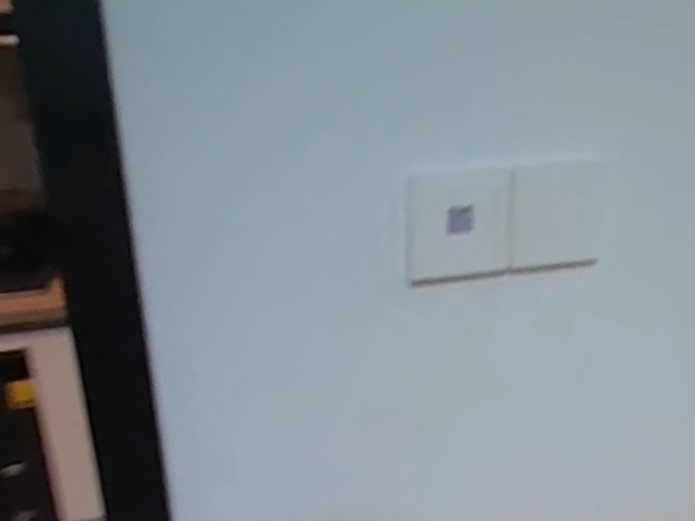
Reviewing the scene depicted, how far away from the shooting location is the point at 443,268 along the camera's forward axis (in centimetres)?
54.1

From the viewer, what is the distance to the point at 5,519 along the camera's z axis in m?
2.284

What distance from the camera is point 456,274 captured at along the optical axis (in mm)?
552

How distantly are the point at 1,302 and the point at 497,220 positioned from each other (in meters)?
2.050

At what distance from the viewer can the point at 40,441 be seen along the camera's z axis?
7.368 ft

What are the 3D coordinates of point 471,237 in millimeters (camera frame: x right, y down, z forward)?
(100, -19, 542)

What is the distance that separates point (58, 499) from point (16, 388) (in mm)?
558

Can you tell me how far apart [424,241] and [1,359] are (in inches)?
78.71

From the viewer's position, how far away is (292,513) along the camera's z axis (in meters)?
0.743

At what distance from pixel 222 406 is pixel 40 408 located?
1799mm

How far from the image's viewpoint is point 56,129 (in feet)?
1.581

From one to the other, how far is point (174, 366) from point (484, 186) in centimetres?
29.3

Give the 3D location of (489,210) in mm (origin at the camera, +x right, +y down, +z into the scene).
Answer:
(114, -40, 538)

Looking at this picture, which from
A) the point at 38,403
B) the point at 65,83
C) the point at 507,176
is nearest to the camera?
the point at 65,83

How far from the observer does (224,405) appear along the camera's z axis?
2.086 ft

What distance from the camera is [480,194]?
53.0 centimetres

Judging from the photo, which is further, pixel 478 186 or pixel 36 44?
pixel 478 186

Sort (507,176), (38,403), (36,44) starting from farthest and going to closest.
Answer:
(38,403), (507,176), (36,44)

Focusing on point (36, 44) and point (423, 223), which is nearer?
point (36, 44)

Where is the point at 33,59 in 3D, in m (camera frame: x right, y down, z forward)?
(-0.200, -0.128, 0.427)

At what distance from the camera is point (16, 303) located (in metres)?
2.164
